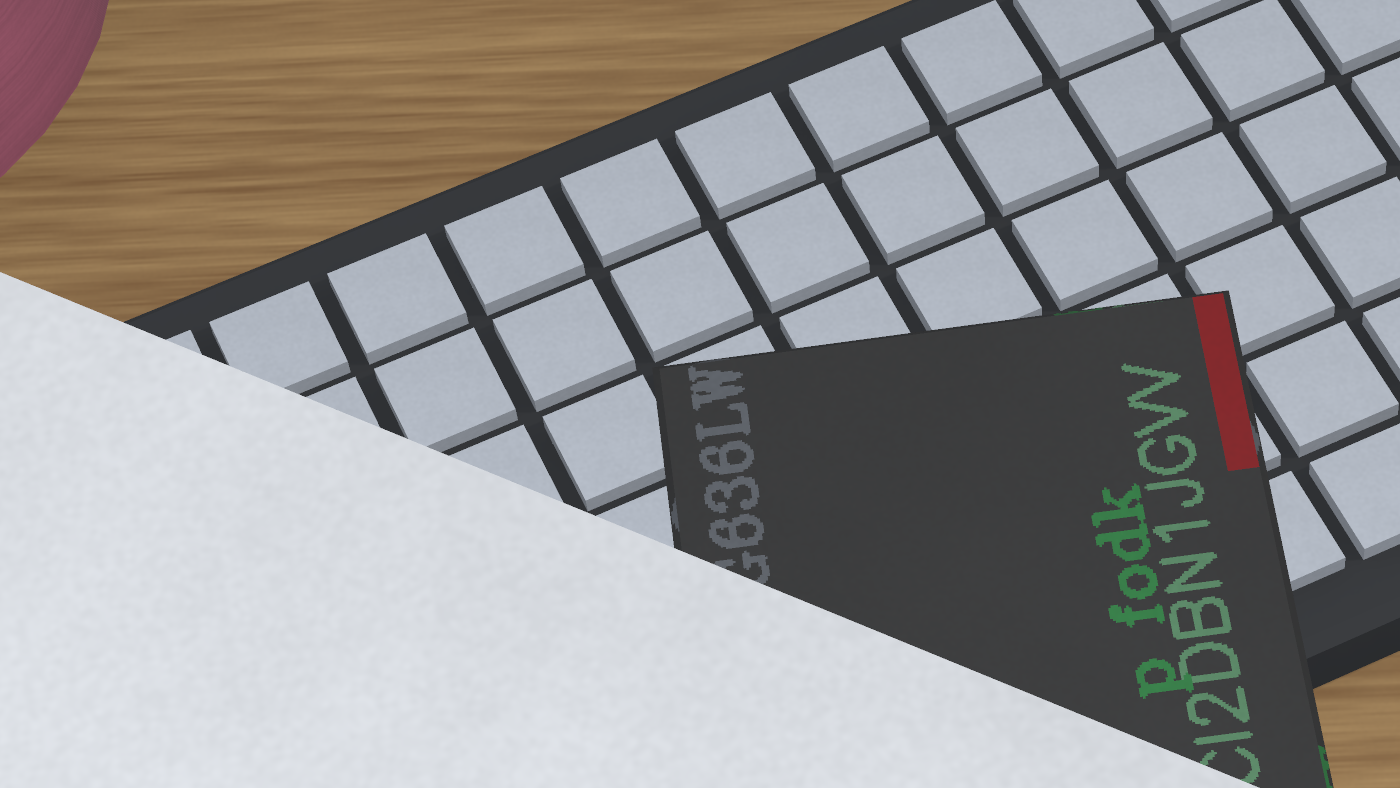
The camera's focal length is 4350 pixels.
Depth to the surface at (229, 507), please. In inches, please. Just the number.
10.6

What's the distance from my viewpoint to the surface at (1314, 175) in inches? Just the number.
25.4

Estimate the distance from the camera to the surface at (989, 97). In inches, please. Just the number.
25.9

